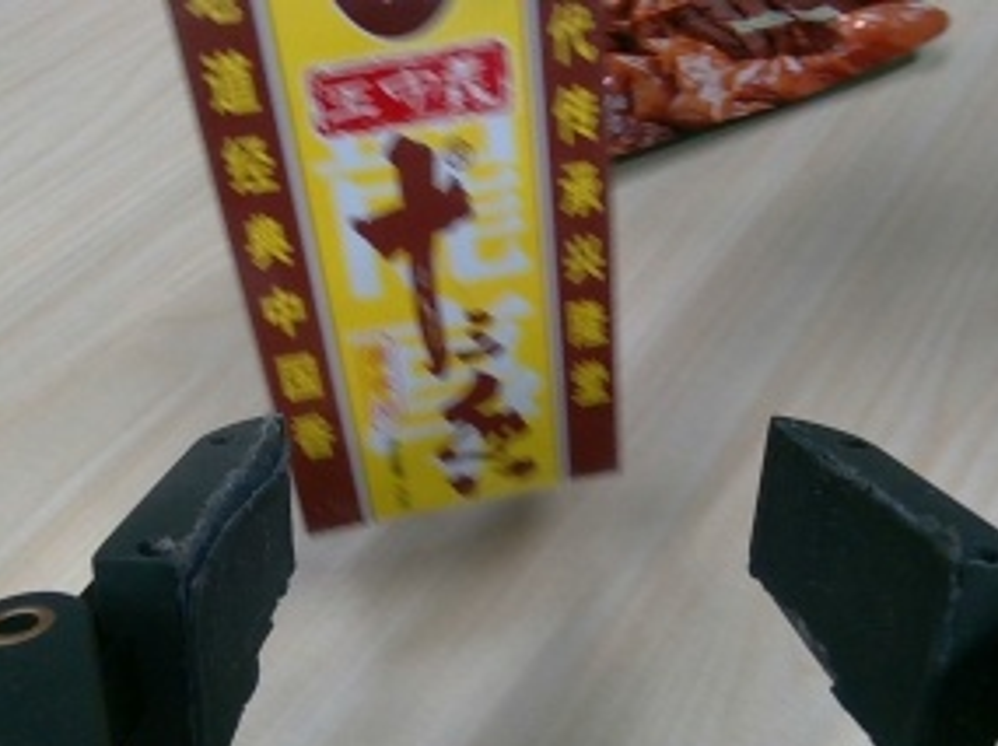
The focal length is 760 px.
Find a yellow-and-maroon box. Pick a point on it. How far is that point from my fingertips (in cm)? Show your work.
Where the fingertips would meet: pixel (523, 471), depth ≈ 11.4 cm
Yellow-and-maroon box: pixel (404, 131), depth ≈ 11.7 cm
Forward = object depth - fingertip depth = 11.7 - 11.4 = 0.3 cm
Right of the fingertips ≈ -1.8 cm
Down from the fingertips ≈ -5.2 cm
Distance = √(forward² + right² + down²) = √(0.3² + (-1.8)² + (-5.2)²) = 5.5 cm
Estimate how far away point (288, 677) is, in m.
0.156
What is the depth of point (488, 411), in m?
0.137
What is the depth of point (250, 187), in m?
0.118
